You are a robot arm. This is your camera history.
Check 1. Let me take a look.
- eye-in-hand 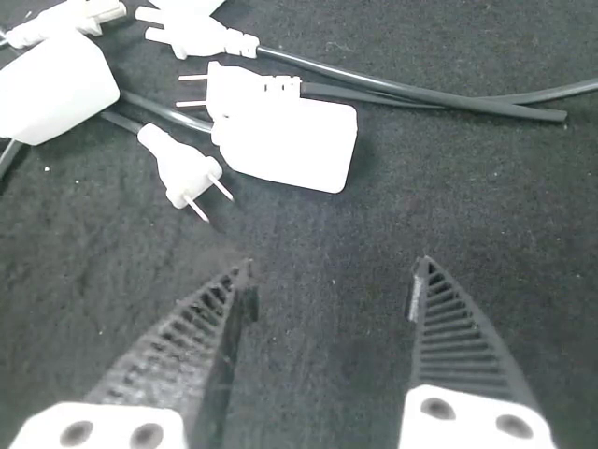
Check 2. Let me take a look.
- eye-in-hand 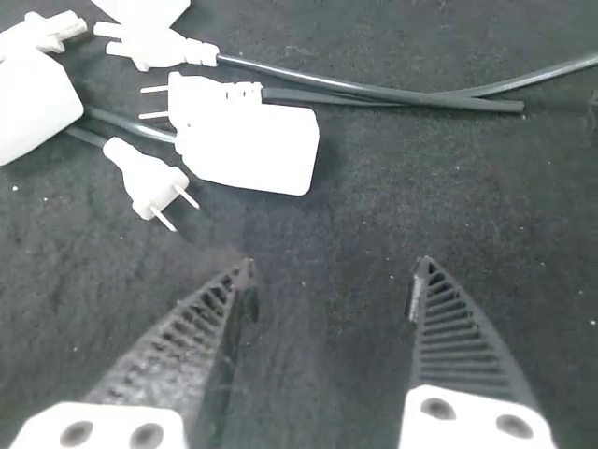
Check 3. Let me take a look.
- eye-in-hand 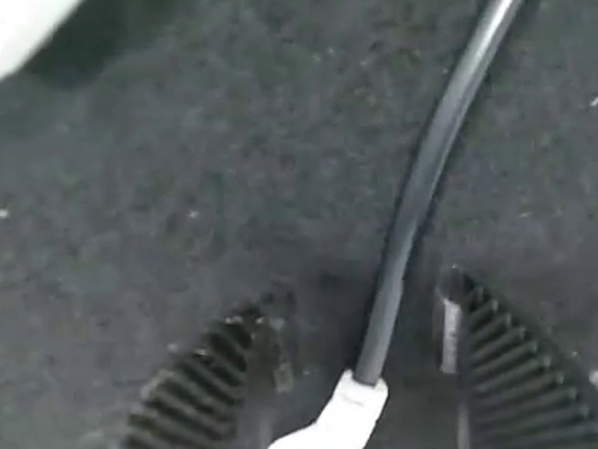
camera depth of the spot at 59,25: 111 mm
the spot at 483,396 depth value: 97 mm
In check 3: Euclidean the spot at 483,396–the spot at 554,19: 58 mm
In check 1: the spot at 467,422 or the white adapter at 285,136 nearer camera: The spot at 467,422
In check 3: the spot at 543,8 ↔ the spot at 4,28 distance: 77 mm
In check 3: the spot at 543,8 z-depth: 103 mm
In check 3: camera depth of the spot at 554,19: 104 mm
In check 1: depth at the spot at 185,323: 101 mm
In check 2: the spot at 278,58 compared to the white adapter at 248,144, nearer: The white adapter at 248,144
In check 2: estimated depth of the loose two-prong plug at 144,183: 173 mm
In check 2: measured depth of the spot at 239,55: 196 mm
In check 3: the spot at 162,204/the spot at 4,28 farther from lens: The spot at 162,204
